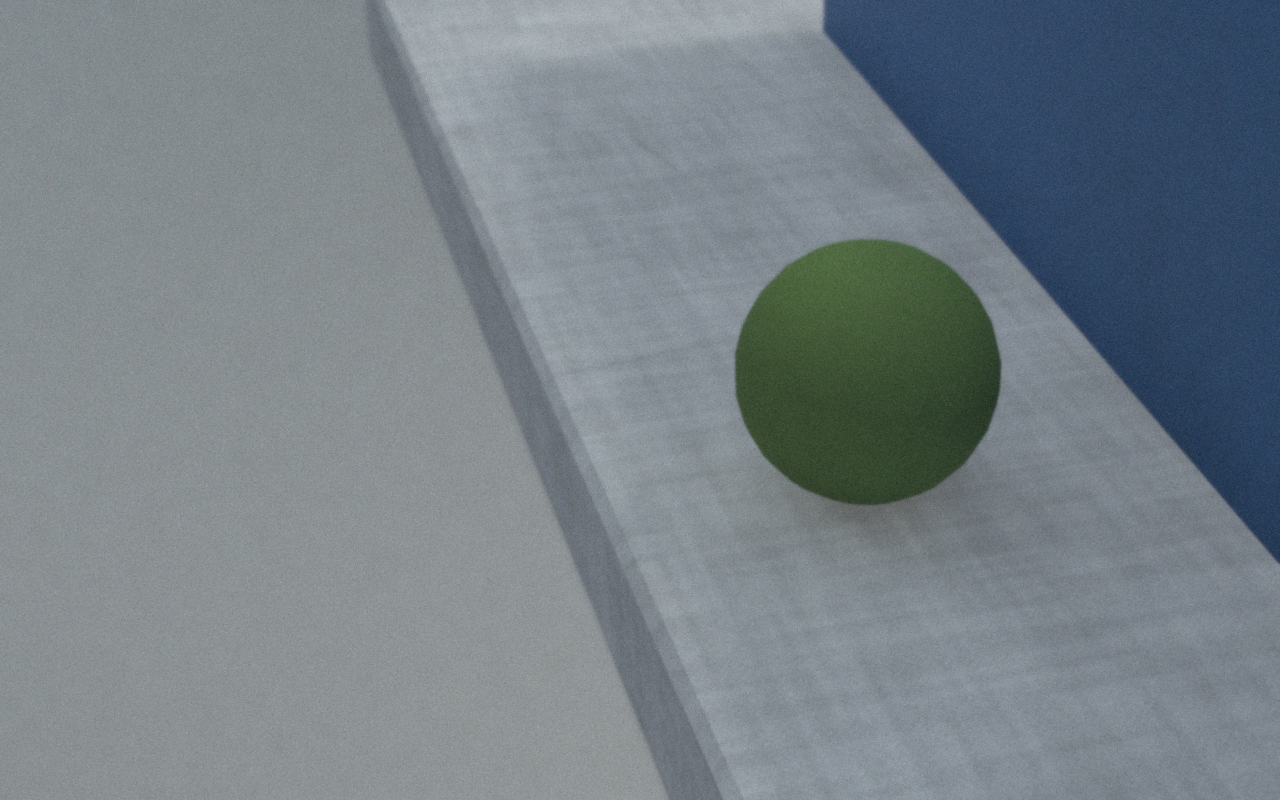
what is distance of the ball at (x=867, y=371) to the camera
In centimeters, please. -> 31.6 cm.
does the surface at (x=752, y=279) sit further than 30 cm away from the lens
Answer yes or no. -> Yes.
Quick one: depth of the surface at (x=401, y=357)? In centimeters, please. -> It's roughly 241.4 cm from the lens.
